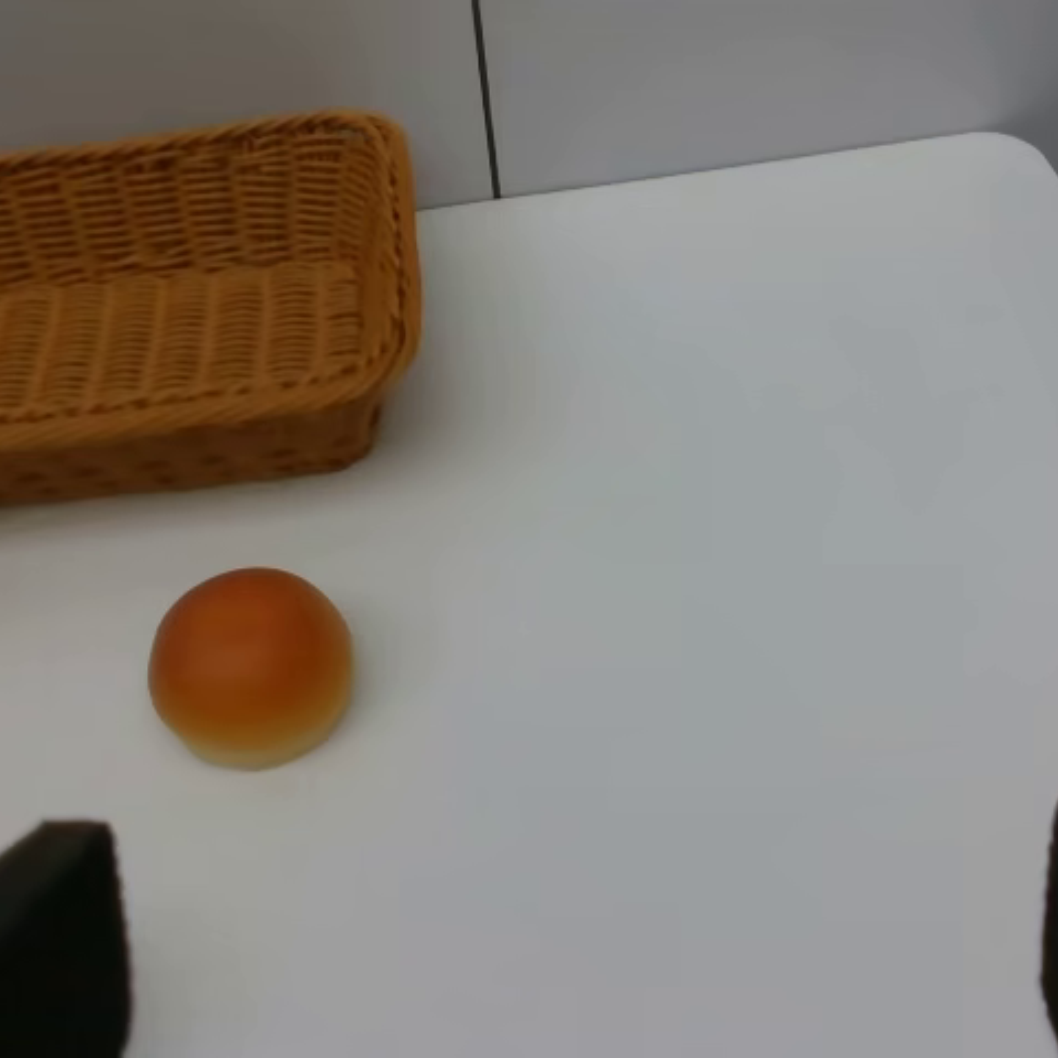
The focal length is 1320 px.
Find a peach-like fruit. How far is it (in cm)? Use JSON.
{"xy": [250, 664], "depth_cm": 42.2}
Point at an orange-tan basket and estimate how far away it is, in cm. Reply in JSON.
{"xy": [100, 309], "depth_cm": 61.4}
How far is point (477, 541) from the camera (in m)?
0.510
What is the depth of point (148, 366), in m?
0.583
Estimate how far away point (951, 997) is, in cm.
37.6
